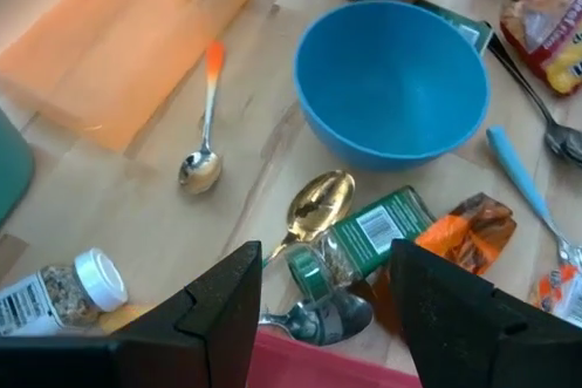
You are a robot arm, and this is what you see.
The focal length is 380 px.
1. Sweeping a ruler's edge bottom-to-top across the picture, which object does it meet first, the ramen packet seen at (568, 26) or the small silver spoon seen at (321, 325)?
the small silver spoon
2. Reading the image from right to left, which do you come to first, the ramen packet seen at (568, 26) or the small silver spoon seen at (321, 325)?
the ramen packet
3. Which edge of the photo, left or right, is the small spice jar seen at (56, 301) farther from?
right
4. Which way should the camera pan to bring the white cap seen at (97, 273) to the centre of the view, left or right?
left
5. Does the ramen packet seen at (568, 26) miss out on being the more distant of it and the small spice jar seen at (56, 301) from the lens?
no
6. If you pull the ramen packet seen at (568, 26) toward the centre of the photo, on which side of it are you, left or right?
left
